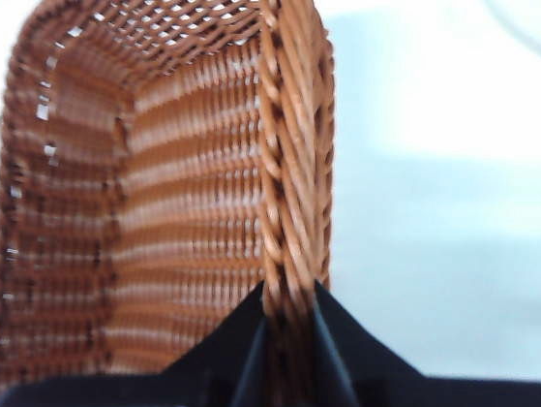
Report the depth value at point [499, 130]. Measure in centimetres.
24.9 centimetres

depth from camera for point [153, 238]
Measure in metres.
0.254 metres

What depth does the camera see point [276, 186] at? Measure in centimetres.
11.5 centimetres

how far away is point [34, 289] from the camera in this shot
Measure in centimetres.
24.0 centimetres

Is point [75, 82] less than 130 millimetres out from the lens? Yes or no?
No

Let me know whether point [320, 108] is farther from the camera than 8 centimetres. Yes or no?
Yes

